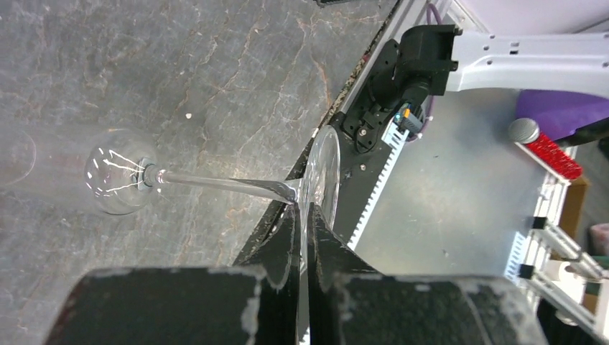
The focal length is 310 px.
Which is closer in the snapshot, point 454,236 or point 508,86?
point 508,86

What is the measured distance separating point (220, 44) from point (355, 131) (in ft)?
0.748

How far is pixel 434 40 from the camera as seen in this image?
1.261ft

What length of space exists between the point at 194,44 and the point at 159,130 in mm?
122

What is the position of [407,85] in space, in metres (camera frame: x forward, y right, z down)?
(0.405, 0.128, -0.115)

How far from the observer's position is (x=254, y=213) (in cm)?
41.2

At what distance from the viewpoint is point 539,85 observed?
1.188 ft

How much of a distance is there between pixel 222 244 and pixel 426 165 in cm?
36.9

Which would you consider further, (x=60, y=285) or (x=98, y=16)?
(x=98, y=16)

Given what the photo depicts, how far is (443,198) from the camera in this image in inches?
21.97

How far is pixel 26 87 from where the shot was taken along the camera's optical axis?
32.1cm

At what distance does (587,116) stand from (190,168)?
28.14 inches

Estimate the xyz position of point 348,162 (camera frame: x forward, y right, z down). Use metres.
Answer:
(0.477, 0.060, -0.017)

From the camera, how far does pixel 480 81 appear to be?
0.377 metres

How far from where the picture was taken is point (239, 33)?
426 mm

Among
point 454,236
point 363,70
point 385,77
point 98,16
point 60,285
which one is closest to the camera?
point 60,285

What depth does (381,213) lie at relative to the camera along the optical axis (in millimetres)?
497
